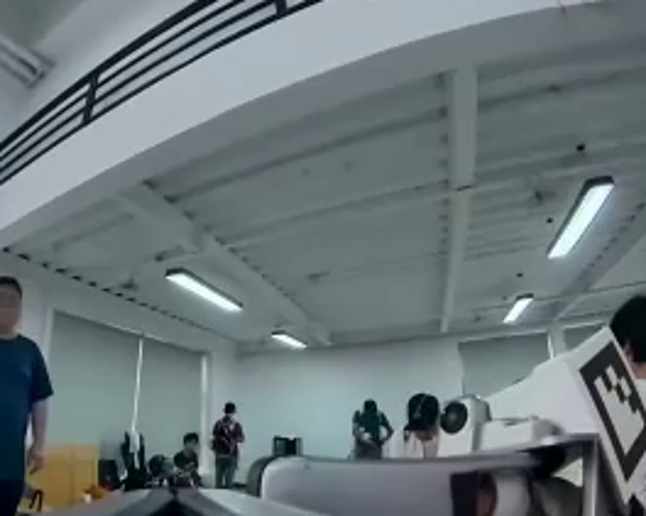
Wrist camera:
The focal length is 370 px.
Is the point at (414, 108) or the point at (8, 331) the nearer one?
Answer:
the point at (8, 331)
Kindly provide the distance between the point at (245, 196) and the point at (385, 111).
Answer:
approx. 0.99 m
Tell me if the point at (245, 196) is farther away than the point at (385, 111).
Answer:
yes
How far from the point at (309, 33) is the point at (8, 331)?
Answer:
approx. 1.91 m
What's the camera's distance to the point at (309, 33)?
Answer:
approx. 1.57 m
